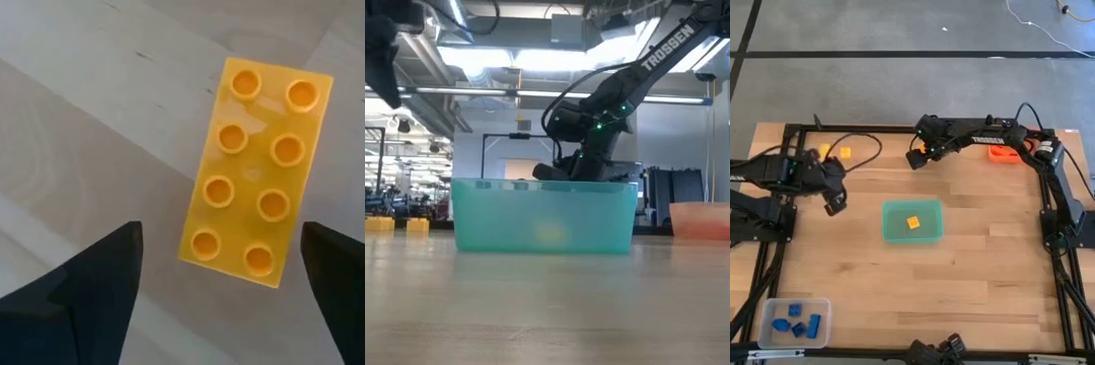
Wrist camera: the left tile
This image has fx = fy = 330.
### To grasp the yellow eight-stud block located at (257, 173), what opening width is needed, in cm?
3.1 cm.

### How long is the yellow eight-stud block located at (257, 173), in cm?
6.1 cm.

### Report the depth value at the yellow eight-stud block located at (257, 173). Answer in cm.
9.4 cm.

